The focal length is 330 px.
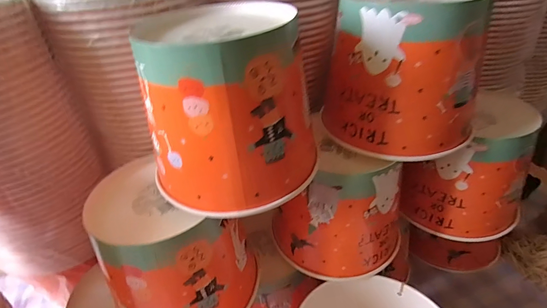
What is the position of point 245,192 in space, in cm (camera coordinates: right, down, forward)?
(-2.2, 3.0, 25.6)

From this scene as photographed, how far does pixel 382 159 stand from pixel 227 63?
18.4cm

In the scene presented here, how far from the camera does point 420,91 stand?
281 mm

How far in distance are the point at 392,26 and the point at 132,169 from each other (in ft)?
0.931

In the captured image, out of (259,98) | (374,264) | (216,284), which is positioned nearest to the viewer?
(259,98)

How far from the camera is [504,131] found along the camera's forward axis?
14.51 inches

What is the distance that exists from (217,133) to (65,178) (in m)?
0.240

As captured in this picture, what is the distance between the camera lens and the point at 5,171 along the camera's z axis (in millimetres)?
312

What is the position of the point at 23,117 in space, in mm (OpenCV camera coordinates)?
(-235, -34, 301)

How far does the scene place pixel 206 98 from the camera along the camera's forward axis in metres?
0.219

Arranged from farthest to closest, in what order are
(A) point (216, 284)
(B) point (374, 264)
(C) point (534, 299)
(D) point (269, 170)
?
(C) point (534, 299) > (B) point (374, 264) > (A) point (216, 284) > (D) point (269, 170)

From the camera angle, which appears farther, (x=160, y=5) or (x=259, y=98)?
(x=160, y=5)

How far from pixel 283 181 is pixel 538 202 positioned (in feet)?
2.030

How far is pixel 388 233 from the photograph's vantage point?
1.166 ft

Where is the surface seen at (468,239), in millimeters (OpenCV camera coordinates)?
(236, 104, 401)

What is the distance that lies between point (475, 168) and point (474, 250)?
8.77 inches

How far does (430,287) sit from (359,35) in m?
0.392

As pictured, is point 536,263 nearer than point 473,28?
No

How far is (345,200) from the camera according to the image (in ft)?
1.031

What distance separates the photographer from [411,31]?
0.859ft

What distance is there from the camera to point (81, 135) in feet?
1.204

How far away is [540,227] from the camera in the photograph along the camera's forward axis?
569mm

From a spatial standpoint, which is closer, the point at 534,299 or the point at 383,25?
the point at 383,25
